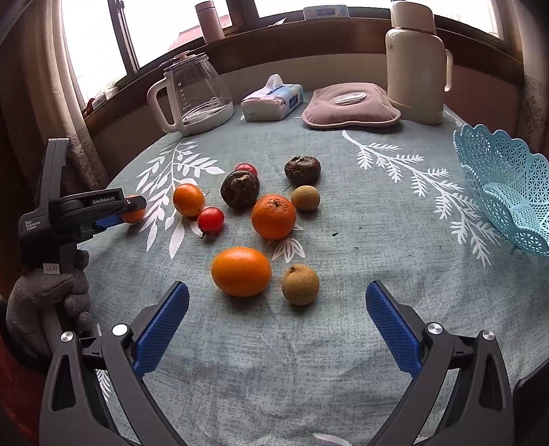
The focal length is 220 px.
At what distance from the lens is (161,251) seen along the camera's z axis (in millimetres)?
214

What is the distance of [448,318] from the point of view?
0.107 meters

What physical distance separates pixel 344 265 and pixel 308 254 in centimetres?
3.1

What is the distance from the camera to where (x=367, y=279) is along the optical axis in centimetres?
14.8

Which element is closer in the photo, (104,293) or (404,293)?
(404,293)

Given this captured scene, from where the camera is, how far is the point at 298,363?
0.115 metres

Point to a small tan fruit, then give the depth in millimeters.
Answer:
(300,284), 137 millimeters

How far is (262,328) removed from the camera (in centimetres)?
13.8

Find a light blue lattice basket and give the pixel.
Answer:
(510, 188)

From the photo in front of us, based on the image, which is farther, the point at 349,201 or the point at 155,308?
the point at 349,201

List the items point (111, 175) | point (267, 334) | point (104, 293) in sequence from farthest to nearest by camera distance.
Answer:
point (111, 175)
point (104, 293)
point (267, 334)

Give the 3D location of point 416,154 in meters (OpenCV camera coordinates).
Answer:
(0.191, -0.092, 0.241)

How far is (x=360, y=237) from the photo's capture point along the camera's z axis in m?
0.176

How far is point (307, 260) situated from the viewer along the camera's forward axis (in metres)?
0.174

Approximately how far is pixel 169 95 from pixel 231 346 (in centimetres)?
51.3

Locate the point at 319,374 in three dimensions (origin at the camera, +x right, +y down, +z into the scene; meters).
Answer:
(0.027, 0.091, 0.107)

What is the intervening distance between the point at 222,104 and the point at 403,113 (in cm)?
40.1

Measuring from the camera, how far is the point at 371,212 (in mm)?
192

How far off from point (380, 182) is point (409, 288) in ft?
0.406
